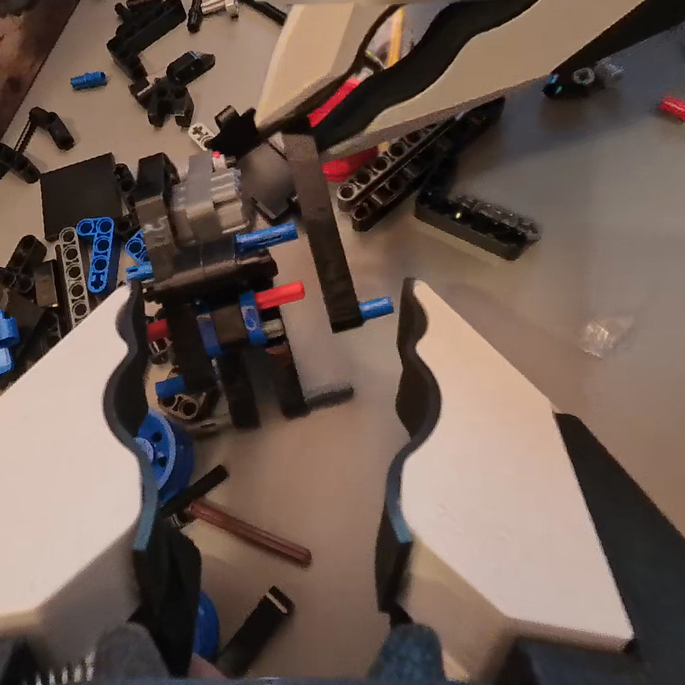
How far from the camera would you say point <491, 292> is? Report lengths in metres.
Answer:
0.19
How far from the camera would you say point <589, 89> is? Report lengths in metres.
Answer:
0.21
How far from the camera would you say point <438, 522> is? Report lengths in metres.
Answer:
0.07
